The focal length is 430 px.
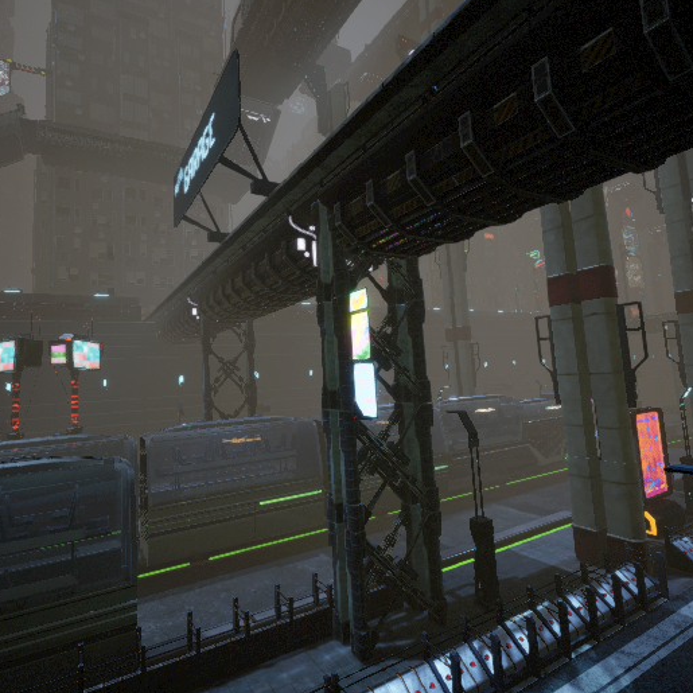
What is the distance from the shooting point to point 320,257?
39.9 feet

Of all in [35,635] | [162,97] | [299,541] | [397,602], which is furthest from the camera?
[162,97]

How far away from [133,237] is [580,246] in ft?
134

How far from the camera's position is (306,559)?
19438 mm

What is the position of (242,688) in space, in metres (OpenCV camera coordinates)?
(-2.41, 7.78, 9.97)

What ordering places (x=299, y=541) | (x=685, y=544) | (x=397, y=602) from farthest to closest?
(x=299, y=541), (x=685, y=544), (x=397, y=602)

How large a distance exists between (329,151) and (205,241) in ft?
132

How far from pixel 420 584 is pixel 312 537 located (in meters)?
9.82

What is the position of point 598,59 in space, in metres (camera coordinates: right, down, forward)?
(3.14, -3.62, 5.55)

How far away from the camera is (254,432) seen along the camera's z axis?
24030mm

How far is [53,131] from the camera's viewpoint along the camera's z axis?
31.2 m

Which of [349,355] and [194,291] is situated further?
[194,291]

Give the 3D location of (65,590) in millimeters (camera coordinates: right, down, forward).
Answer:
(-7396, 6366, 10973)

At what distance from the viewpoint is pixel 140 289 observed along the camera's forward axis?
139ft

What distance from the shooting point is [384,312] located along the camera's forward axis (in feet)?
156

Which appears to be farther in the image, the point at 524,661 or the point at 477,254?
the point at 477,254

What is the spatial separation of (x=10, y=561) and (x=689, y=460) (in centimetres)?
2581

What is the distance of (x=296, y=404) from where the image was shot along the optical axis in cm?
4004

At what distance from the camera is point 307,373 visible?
41.2 meters

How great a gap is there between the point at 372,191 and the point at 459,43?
314cm

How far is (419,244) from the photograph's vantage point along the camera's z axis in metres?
11.1

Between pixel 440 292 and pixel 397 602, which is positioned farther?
pixel 440 292

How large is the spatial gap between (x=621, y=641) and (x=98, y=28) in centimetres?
6218
